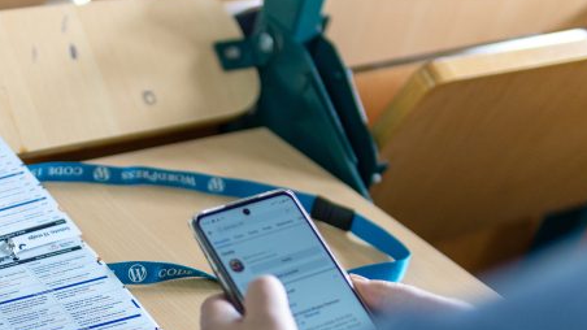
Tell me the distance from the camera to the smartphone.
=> 105.7 cm
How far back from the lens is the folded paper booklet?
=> 111.2 cm
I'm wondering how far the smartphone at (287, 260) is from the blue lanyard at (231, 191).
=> 21.0 cm
